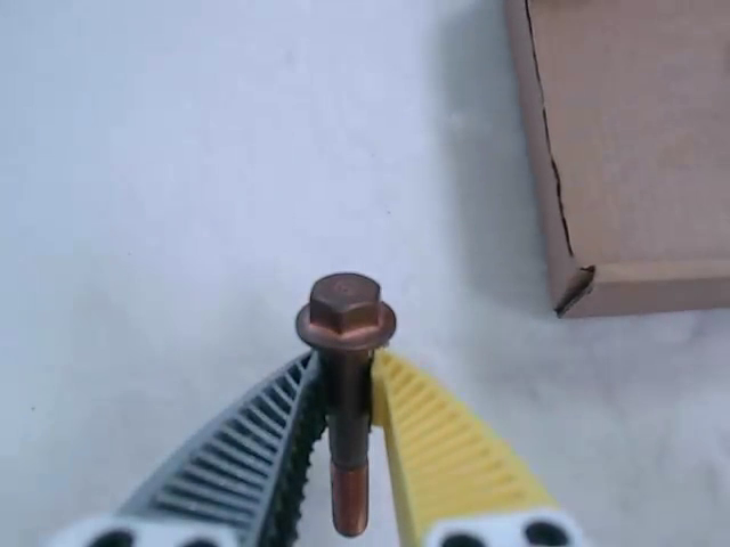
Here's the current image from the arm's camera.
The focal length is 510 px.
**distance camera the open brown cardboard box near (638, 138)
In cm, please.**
Relative to the camera, the open brown cardboard box near (638, 138) sits at a depth of 19.5 centimeters.

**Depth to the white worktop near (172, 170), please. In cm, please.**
The depth of the white worktop near (172, 170) is 22.0 centimeters.

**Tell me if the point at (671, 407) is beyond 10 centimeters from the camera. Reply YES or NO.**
YES.

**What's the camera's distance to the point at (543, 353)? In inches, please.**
From the viewpoint of this photo, the point at (543, 353) is 6.8 inches away.

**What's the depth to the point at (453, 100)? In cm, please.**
The depth of the point at (453, 100) is 21.5 centimeters.

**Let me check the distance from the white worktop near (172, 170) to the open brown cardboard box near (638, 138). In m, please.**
Measured point to point, the white worktop near (172, 170) and the open brown cardboard box near (638, 138) are 0.186 meters apart.

